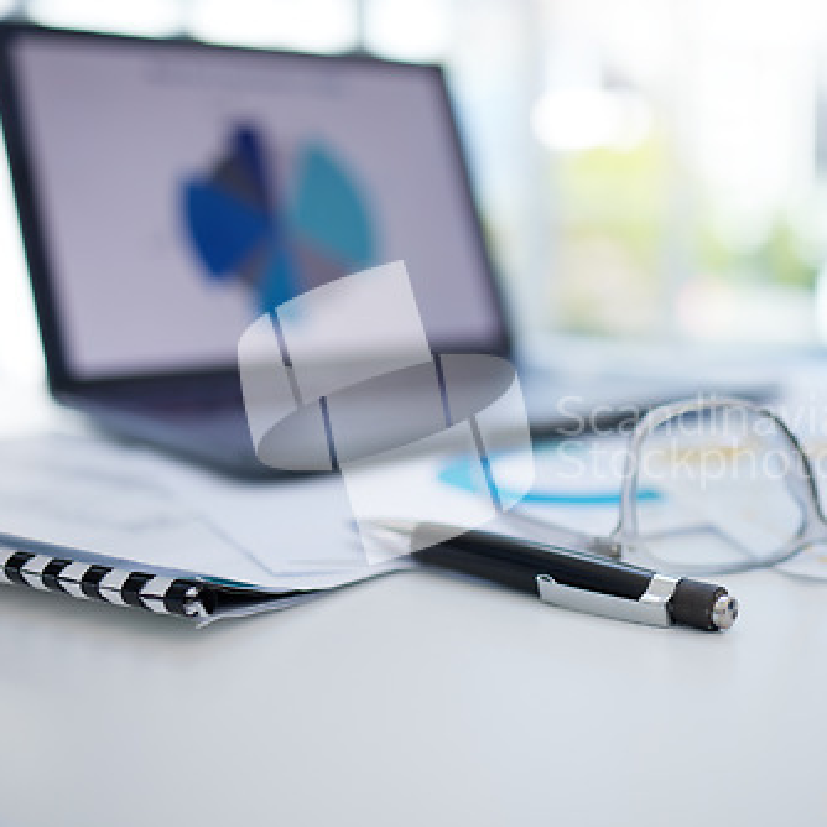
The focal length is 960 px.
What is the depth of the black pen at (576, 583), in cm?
35.9
